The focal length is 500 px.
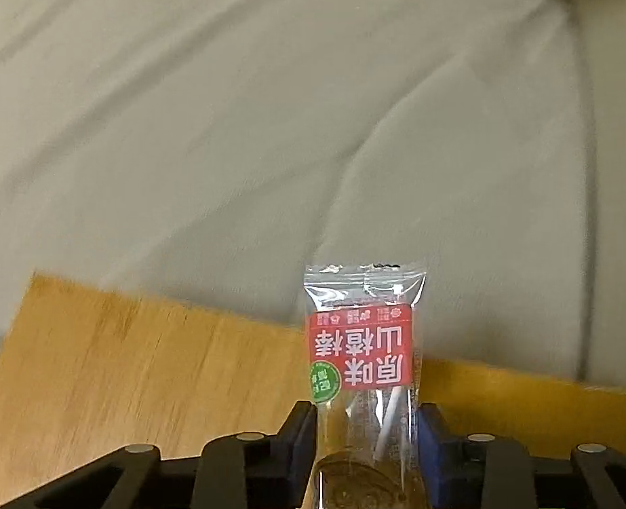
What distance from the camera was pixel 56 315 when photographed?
0.231 metres

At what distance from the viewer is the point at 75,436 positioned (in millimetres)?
194

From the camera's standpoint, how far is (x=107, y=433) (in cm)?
19.3

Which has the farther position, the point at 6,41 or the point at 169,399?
the point at 6,41

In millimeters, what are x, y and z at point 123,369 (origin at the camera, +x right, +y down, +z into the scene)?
(-84, 49, 209)

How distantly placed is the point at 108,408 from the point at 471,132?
26.6 cm

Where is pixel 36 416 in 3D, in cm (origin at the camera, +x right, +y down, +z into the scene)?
(-13.1, 7.1, 20.2)

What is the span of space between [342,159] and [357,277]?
187mm

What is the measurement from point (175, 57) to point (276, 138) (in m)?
0.150

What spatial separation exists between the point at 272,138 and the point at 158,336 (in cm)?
17.3

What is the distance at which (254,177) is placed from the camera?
32.5 cm

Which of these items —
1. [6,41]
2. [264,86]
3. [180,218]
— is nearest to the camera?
[180,218]

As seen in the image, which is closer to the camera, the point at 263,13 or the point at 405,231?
the point at 405,231

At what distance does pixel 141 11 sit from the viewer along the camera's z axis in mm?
464

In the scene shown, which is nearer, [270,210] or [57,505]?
[57,505]

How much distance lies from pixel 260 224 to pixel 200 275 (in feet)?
0.156

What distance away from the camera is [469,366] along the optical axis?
0.178 m

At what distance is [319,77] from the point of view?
0.361 m

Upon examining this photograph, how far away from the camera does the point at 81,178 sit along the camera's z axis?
0.363 metres

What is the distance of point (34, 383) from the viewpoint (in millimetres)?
213

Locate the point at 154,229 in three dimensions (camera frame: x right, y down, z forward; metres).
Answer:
(-0.104, -0.018, 0.323)

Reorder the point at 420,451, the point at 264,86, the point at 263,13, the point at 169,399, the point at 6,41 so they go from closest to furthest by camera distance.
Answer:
the point at 420,451 < the point at 169,399 < the point at 264,86 < the point at 263,13 < the point at 6,41

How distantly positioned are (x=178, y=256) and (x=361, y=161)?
0.128 metres
